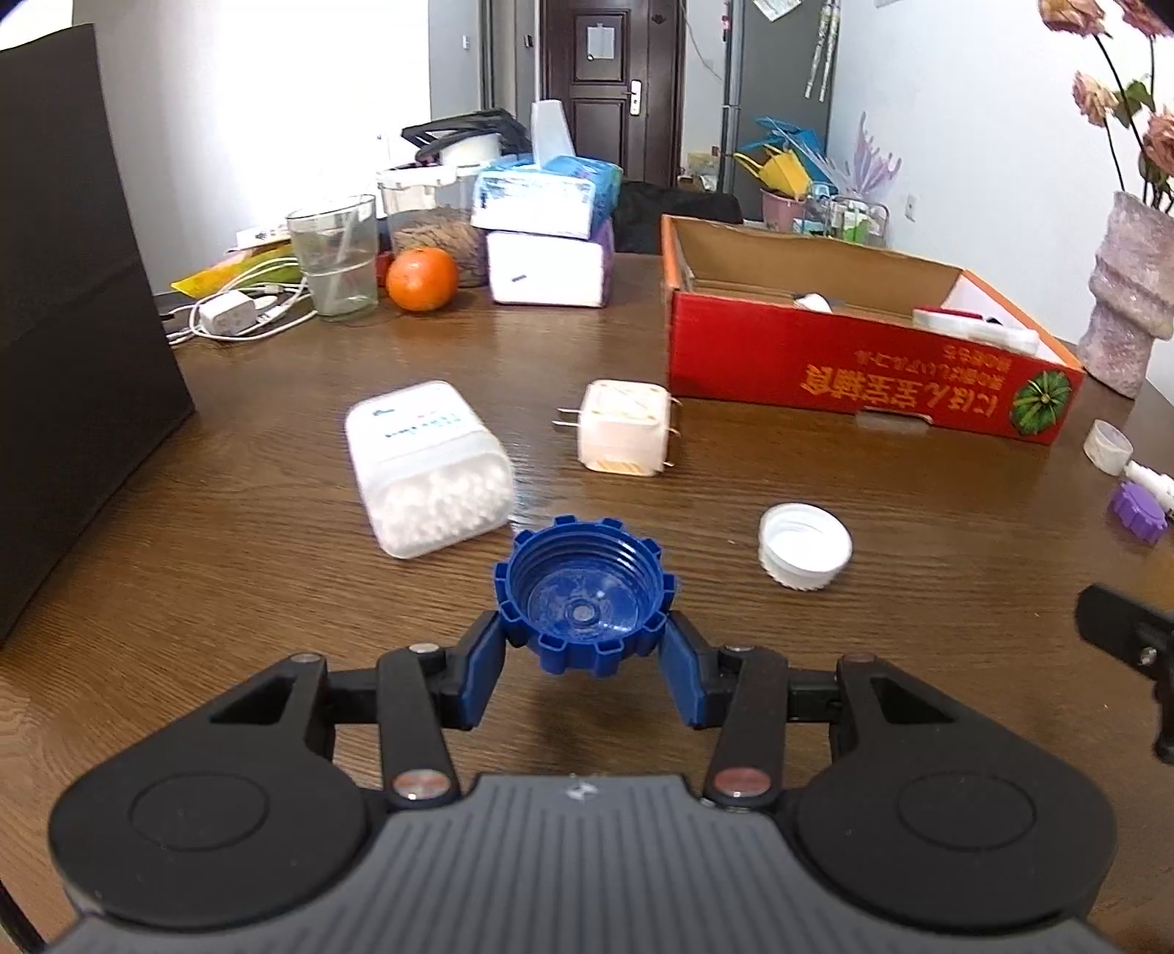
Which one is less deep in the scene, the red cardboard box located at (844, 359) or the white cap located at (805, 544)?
The white cap, by the look of it.

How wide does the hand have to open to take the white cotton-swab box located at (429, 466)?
Something like 64 millimeters.

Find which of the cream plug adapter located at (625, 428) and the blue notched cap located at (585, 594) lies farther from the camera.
The cream plug adapter, I'd say.

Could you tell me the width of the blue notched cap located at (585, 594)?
Something like 51 millimeters.

